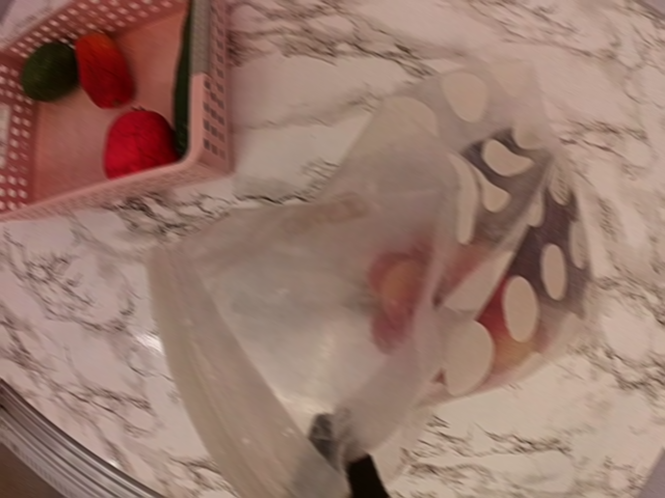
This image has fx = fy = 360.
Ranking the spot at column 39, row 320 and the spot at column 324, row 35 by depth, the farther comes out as the spot at column 39, row 320.
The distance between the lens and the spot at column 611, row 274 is 0.248m.
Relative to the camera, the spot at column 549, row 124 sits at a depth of 0.254m.
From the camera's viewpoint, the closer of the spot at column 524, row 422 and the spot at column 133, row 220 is the spot at column 524, row 422.
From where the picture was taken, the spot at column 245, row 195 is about 0.291m away.
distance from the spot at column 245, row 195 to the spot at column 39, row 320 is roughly 0.310m
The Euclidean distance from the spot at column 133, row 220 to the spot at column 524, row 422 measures 0.407m.
